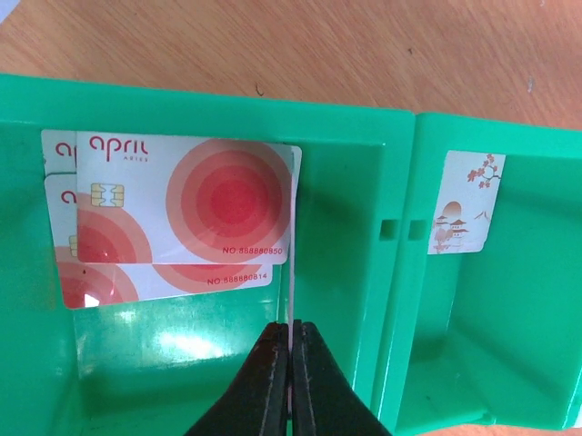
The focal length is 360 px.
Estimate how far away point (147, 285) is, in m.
0.147
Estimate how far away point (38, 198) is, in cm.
12.1
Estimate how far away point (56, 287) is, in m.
0.136
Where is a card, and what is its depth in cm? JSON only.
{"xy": [165, 199], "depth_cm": 13.9}
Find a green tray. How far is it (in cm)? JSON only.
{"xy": [441, 344], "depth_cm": 24.0}
